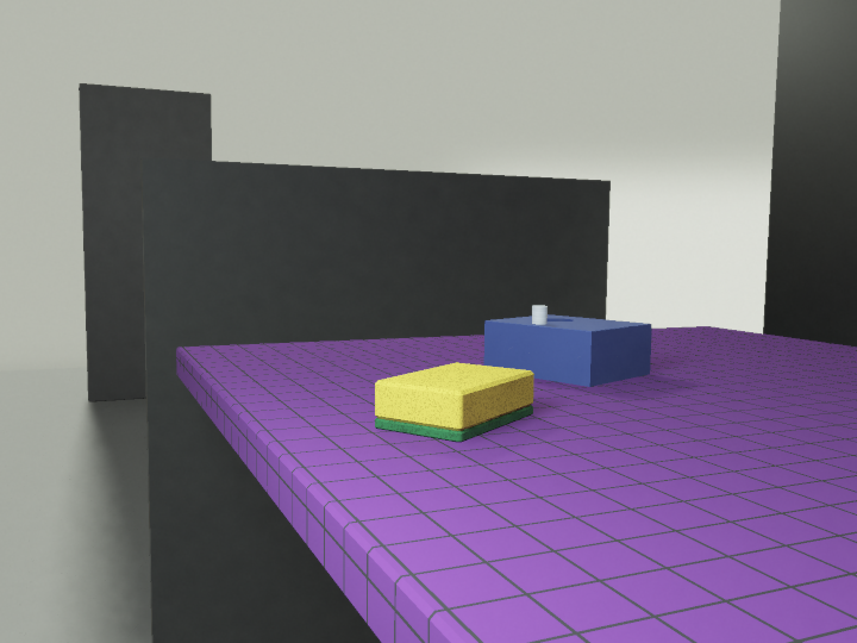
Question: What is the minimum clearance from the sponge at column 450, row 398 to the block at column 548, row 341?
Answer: About 115 mm

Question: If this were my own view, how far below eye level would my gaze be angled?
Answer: About 6°

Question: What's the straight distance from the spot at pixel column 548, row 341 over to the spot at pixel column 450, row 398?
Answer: About 219 mm

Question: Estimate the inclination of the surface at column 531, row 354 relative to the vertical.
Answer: About 0°

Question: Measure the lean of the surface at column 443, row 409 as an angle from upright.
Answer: About 0°

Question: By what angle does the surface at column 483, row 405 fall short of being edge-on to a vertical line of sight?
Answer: About 0°

